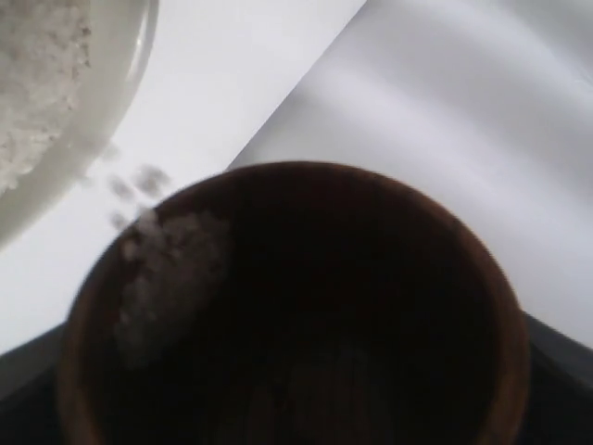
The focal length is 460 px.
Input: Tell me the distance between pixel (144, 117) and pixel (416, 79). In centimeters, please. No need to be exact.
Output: My estimate is 34 cm.
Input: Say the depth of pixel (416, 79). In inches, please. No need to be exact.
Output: Roughly 20 in from the viewpoint.
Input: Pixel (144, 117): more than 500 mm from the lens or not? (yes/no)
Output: no
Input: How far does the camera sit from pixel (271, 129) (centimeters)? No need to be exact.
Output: Close to 52 cm.
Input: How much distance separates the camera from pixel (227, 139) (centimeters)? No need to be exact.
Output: The depth is 43 cm.
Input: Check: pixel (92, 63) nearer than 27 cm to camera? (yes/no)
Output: yes
